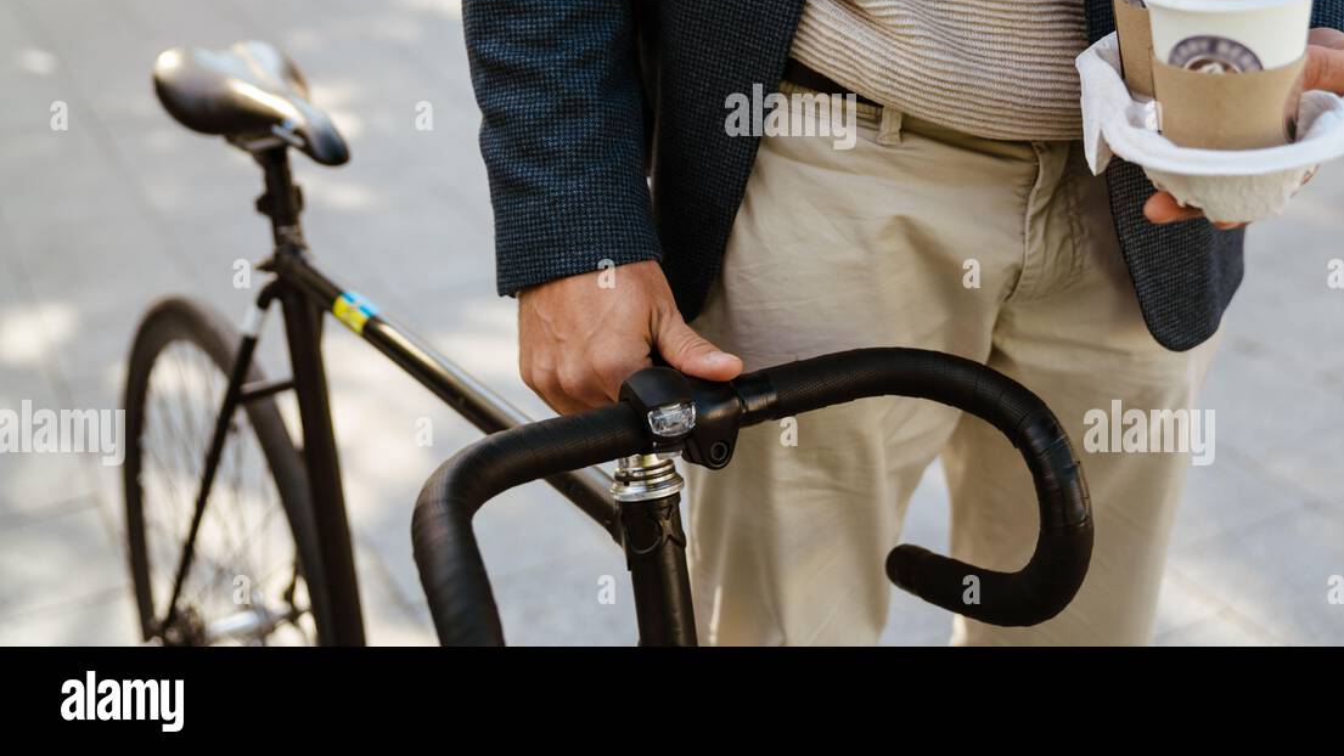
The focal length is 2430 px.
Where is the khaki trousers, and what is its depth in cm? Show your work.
Pixel: (943, 293)
Edge pixels: (867, 639), (980, 141)
Size in the image = sqrt((980 - 867)^2 + (639 - 141)^2) = 511 px
Physical size ≈ 31.6 cm
Depth = focal length * physical size / size in the image = 2430 * 31.6 / 511 = 150.3 cm
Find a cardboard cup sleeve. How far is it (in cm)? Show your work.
Pixel: (1227, 105)
Edge pixels: (1128, 78), (1297, 107)
Size in the image = sqrt((1297 - 1128)^2 + (107 - 78)^2) = 171 px
Physical size ≈ 8.3 cm
Depth = focal length * physical size / size in the image = 2430 * 8.3 / 171 = 117.9 cm
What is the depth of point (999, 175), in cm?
145.0
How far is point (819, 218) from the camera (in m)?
1.447
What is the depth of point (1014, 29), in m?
1.407
